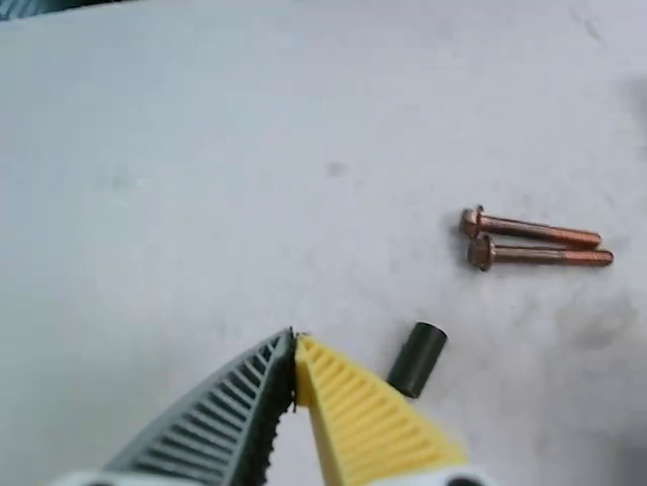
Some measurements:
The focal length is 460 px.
far object the loose sleeve at (417, 358) vs pixel (79, 349) - Pixel (79, 349)
pixel (632, 253) depth from viewpoint - 25cm
pixel (386, 128) z-depth - 31cm
pixel (260, 158) depth - 31cm
pixel (239, 199) or pixel (589, 403) farther away - Pixel (239, 199)
